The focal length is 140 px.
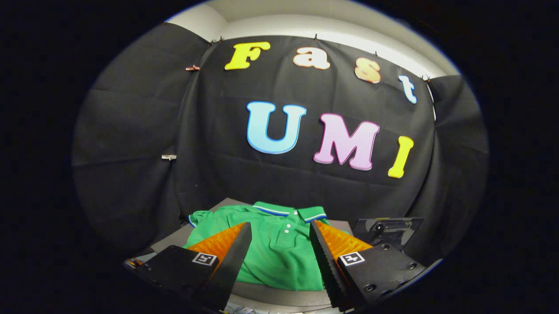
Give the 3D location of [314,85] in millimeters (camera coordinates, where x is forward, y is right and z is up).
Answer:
(729, 202, 483)

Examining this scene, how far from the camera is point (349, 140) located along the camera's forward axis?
2.434 feet

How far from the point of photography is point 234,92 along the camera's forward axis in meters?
0.78

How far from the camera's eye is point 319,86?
0.73 metres

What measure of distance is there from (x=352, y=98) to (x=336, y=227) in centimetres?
77.9

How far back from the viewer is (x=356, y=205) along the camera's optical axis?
0.76 metres

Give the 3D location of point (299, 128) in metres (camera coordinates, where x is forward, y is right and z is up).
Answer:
(0.771, 0.110, 0.177)

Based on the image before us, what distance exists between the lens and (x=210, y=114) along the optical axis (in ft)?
2.66

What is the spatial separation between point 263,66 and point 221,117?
46.6 centimetres

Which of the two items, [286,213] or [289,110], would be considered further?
[289,110]

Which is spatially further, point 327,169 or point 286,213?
point 327,169

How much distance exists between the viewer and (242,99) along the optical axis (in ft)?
2.55

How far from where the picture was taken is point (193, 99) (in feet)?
2.56

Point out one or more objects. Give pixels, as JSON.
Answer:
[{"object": "green shirt", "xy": [279, 254]}]

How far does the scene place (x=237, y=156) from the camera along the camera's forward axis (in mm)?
826

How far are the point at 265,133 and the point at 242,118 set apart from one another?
0.559 ft

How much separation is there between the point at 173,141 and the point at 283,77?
2.803 ft

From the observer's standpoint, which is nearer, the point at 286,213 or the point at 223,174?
the point at 286,213
